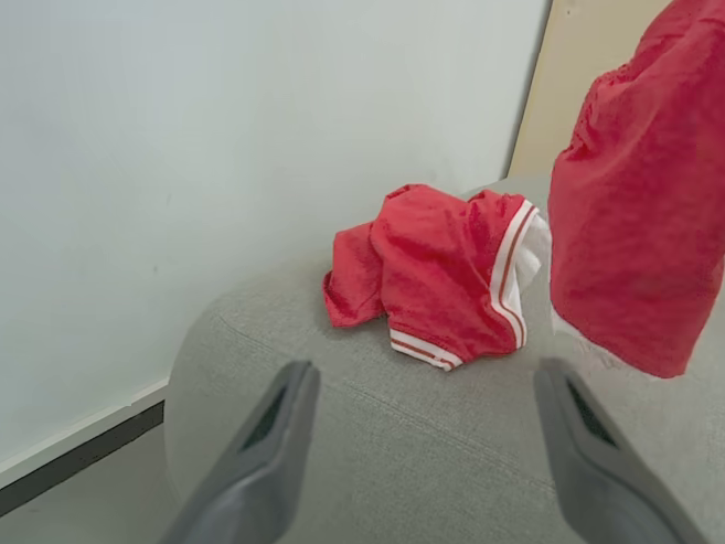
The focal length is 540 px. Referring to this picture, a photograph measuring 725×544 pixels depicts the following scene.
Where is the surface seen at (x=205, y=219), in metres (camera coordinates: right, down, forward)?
(-0.210, -0.069, 0.765)

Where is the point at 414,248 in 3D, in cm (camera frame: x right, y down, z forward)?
(4.6, -1.9, 46.5)

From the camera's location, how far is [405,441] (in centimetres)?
39.0

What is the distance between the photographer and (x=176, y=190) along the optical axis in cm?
70.7

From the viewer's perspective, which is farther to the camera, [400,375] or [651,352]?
[400,375]

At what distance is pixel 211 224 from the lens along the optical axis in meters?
0.774

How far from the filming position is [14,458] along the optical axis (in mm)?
622

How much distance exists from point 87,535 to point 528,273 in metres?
0.580

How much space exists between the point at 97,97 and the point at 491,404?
1.631 feet

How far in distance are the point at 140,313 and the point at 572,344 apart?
1.771 feet

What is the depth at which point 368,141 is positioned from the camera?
103.0 cm

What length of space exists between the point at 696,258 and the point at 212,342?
382 mm

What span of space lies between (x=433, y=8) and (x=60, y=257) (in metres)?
0.808

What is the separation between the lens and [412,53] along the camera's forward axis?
105.2 cm

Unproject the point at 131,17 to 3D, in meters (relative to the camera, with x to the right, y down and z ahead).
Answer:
(-0.232, -0.257, 0.593)

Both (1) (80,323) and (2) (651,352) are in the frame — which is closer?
(2) (651,352)

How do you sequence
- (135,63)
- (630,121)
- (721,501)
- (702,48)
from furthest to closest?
(135,63), (721,501), (630,121), (702,48)

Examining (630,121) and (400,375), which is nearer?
(630,121)

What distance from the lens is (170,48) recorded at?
0.640 metres

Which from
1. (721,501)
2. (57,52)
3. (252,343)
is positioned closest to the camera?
(721,501)

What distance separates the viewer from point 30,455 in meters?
0.631

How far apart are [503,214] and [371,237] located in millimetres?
115

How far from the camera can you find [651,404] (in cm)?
39.7
